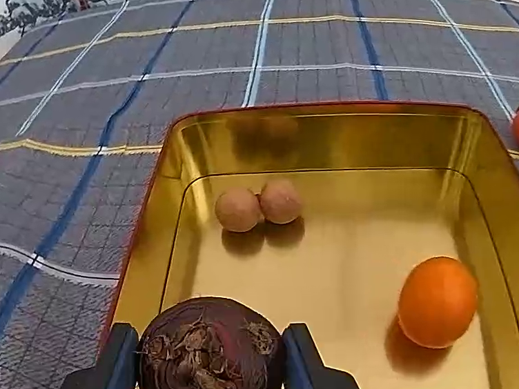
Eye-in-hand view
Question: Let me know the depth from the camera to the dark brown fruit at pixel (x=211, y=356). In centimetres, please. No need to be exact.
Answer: The dark brown fruit at pixel (x=211, y=356) has a depth from the camera of 10cm.

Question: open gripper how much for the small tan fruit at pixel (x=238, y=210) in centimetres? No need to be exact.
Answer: The breadth of the small tan fruit at pixel (x=238, y=210) is about 2cm.

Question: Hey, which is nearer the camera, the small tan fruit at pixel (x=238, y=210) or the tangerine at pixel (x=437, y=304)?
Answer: Comparing the small tan fruit at pixel (x=238, y=210) and the tangerine at pixel (x=437, y=304), the smaller distance from the camera belongs to the tangerine.

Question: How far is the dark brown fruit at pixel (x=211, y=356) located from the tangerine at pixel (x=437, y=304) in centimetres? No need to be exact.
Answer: The vector from the dark brown fruit at pixel (x=211, y=356) to the tangerine at pixel (x=437, y=304) has a length of 10cm.

